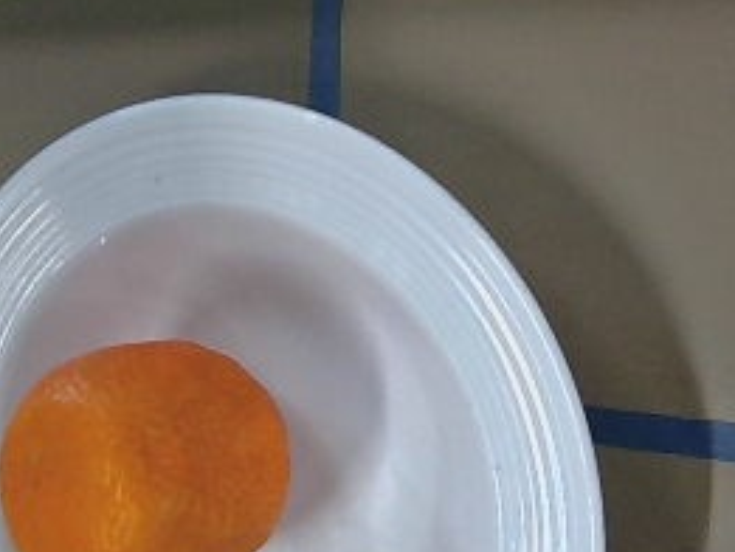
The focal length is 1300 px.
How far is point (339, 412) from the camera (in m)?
0.369
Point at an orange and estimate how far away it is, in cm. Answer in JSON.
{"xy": [142, 471], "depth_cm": 32.3}
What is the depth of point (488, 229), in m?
0.351
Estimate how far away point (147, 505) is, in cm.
32.3
